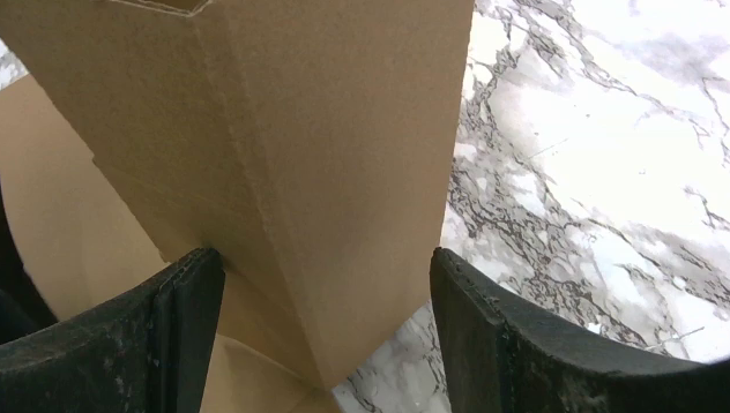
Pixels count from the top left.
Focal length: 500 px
How far is point <538, 237> beyond point <183, 95> as seen from the camera? (Unit: centimeters) Return JSON.
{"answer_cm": 15.9}
How far is point <661, 106> beyond point <631, 276> as seen from the camera? (Unit: centimeters) Return JSON.
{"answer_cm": 4.9}
How far is point <418, 149> beyond point <318, 68> as seen from the camera? (Unit: centimeters) Return JSON.
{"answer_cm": 5.2}
In three-dimensional space, how far apart are point <388, 354> and point <183, 95>? (Unit: centimeters) Return JSON.
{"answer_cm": 16.6}
how far is it point <418, 149> to point <538, 237>
(Unit: centimeters) Return JSON.
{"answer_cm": 12.5}
How much distance lies between point <661, 106> and point <318, 68>, point to point? (Unit: centimeters) Return JSON.
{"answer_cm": 25.6}
